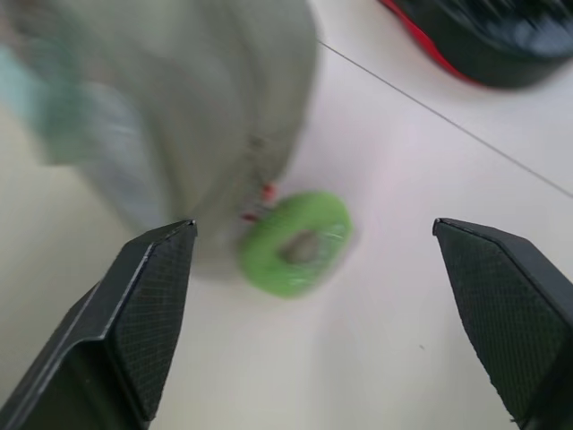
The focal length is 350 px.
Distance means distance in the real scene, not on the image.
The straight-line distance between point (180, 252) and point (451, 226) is 7.1 centimeters.
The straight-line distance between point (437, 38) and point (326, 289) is 26.4 centimeters.
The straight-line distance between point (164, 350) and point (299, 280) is 14.9 centimeters.
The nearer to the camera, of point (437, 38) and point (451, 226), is point (451, 226).
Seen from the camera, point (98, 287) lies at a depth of 6.5 centimeters.
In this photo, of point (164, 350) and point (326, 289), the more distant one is point (326, 289).
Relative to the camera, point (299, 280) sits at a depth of 21.8 centimeters.
